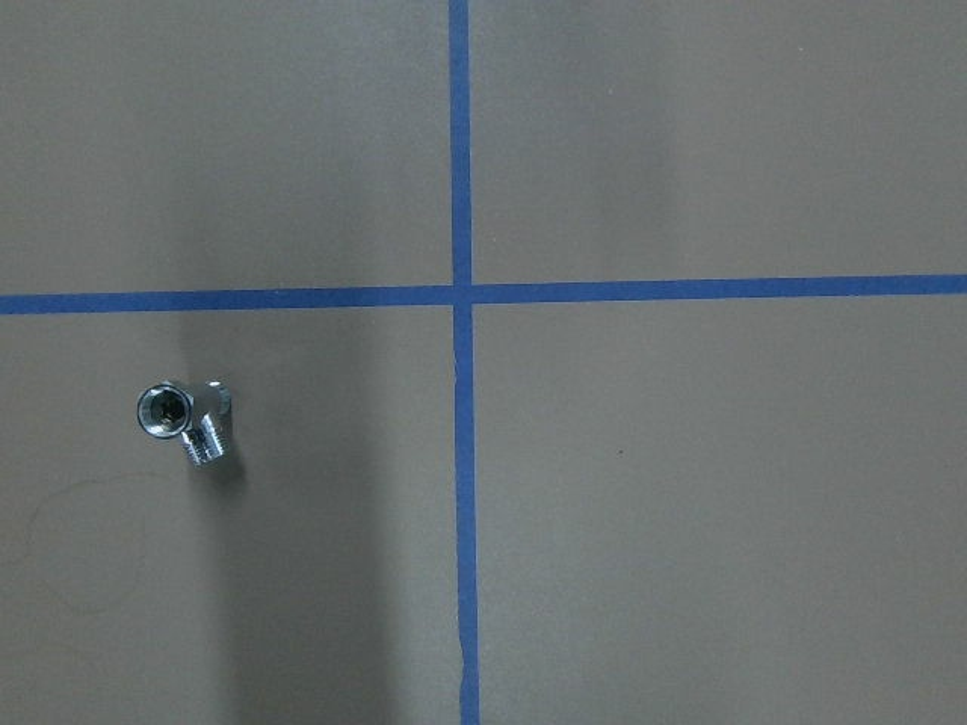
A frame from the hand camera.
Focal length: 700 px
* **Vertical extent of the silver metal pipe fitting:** 5.8 centimetres
